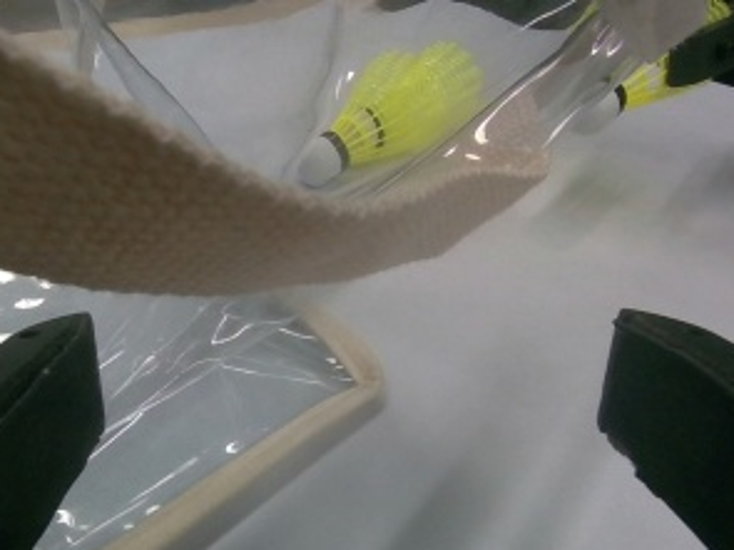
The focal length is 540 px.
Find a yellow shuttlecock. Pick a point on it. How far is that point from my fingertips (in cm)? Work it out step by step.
Where the fingertips would meet: at (342, 334), depth ~ 11.4 cm
Yellow shuttlecock: at (414, 93), depth ~ 28.9 cm
Ahead = object depth - fingertip depth = 28.9 - 11.4 = 17.5 cm
Right of the fingertips ~ 5.3 cm
Down from the fingertips ~ -11.7 cm
Distance = sqrt(ahead**2 + right**2 + down**2) = sqrt(17.5**2 + 5.3**2 + (-11.7)**2) = 21.7 cm
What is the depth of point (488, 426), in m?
0.187
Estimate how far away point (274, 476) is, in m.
0.162
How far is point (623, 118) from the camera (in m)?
0.401
